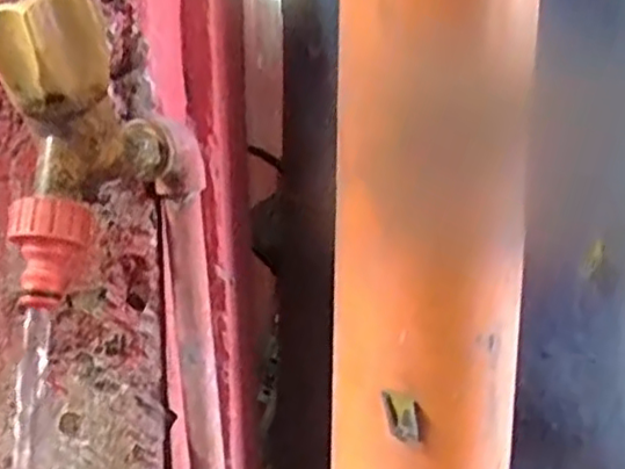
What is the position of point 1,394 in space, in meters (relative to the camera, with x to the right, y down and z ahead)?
(-0.174, 0.089, 0.420)

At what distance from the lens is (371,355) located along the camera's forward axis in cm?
31.4

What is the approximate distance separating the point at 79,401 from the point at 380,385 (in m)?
0.19

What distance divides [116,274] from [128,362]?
51 mm

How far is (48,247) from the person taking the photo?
300 mm

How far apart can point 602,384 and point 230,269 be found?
0.970 feet

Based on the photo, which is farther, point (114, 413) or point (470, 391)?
point (114, 413)

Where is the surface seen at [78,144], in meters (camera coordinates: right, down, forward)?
(-0.097, -0.037, 0.310)

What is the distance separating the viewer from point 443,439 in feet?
1.02

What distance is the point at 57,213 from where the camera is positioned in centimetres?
29.5

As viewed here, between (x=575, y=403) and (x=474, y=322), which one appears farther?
(x=575, y=403)

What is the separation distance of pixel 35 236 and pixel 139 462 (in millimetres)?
179

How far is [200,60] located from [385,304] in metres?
0.24

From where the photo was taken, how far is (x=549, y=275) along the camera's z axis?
538 mm

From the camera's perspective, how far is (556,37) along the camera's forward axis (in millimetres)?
559

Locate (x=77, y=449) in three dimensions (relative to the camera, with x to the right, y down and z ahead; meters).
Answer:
(-0.132, 0.121, 0.422)

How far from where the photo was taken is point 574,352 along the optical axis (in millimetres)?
560

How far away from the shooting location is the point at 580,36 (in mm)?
547

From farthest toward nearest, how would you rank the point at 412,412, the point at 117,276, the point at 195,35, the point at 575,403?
the point at 575,403, the point at 195,35, the point at 117,276, the point at 412,412

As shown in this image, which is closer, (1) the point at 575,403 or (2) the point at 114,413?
(2) the point at 114,413

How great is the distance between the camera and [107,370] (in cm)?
41.5

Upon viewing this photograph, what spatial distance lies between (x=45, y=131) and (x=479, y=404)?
21.2 cm

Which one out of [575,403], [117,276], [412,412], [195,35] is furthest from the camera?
[575,403]
